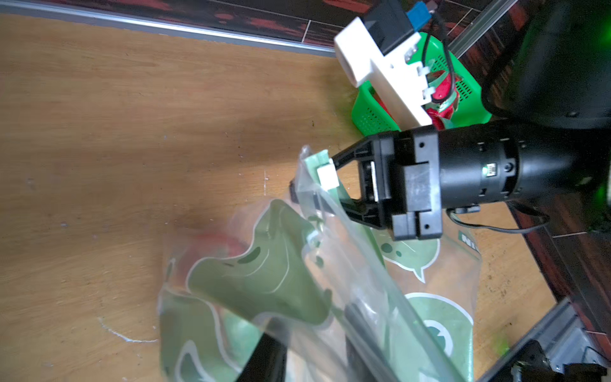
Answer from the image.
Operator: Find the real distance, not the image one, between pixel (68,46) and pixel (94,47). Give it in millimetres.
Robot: 30 millimeters.
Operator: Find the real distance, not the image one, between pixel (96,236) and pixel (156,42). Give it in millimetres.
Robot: 325 millimeters.
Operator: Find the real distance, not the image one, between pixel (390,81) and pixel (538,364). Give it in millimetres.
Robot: 629 millimeters.
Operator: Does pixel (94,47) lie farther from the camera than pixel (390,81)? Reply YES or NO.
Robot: YES.
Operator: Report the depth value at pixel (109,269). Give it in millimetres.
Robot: 256 millimeters.
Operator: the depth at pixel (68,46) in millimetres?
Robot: 326 millimeters.
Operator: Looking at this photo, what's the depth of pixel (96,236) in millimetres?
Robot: 262 millimeters.
